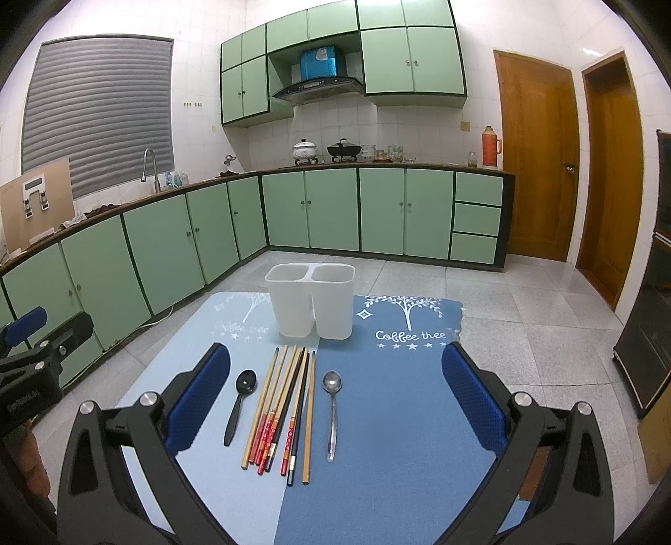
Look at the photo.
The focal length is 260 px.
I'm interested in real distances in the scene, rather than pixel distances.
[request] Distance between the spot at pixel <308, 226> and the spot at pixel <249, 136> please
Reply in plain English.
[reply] Measured point to point, the spot at pixel <308, 226> and the spot at pixel <249, 136> are 4.9 ft apart.
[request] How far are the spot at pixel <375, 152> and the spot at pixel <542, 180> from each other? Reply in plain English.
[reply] From the spot at pixel <375, 152> to the spot at pixel <542, 180> it is 5.3 ft.
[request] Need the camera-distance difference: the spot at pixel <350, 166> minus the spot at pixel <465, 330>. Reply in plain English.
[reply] The front-to-back separation from the spot at pixel <465, 330> back to the spot at pixel <350, 166> is 2.2 ft.
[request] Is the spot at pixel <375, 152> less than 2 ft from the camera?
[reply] No
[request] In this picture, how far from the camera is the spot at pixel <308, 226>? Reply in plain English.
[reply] In camera coordinates, the spot at pixel <308, 226> has a depth of 7.3 ft.
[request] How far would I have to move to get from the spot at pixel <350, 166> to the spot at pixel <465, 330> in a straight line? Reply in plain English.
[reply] A string stretched from the spot at pixel <350, 166> to the spot at pixel <465, 330> would measure 4.7 ft.
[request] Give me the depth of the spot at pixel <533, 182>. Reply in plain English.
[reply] The distance between the lens and the spot at pixel <533, 182> is 5.8 ft.
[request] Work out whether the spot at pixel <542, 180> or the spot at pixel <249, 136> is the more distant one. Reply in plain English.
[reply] Depth comparison of the spot at pixel <542, 180> and the spot at pixel <249, 136>: the farther is the spot at pixel <249, 136>.
